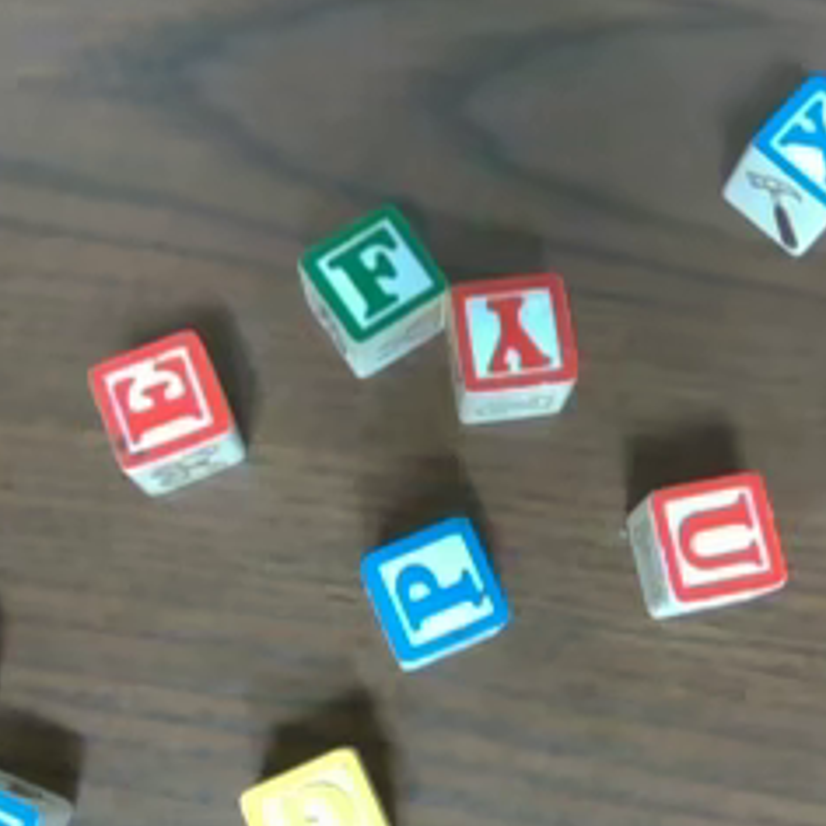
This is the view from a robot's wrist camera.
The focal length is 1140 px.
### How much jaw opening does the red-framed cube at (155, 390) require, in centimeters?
Probably around 3.0 cm.

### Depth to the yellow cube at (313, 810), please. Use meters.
The camera is 0.275 m from the yellow cube at (313, 810).

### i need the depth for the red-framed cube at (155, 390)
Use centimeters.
29.2 cm, roughly.

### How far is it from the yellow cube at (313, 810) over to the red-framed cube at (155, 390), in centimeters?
The distance is about 11.3 cm.

